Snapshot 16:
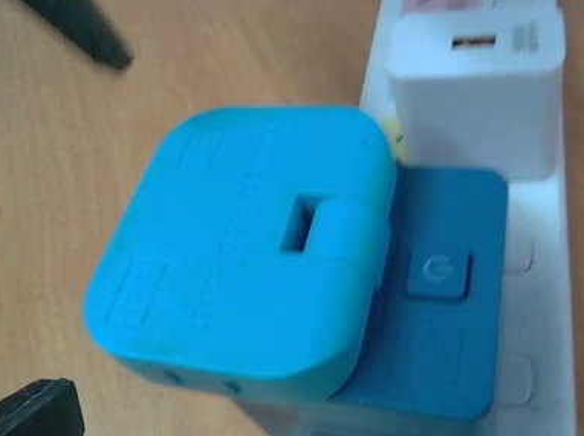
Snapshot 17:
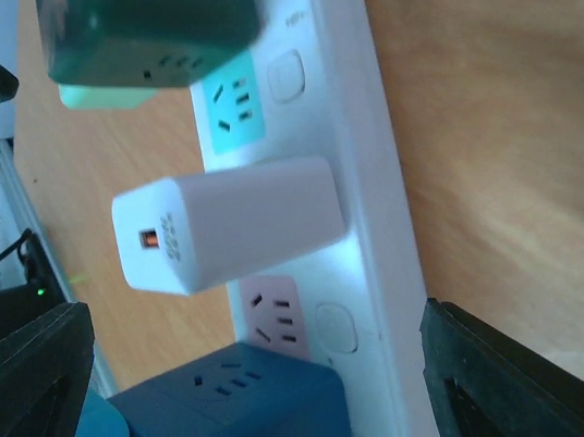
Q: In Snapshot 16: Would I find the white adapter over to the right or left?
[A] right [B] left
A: [A] right
